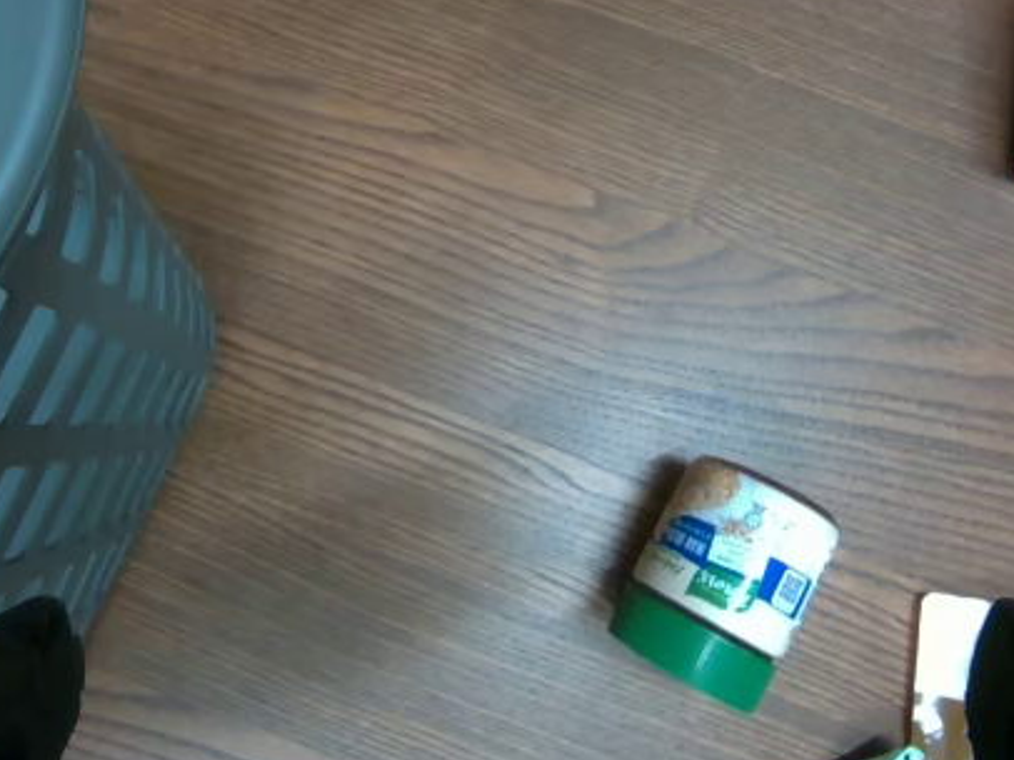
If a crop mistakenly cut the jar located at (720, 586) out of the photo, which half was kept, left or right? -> left
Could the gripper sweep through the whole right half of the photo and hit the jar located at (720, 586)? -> yes
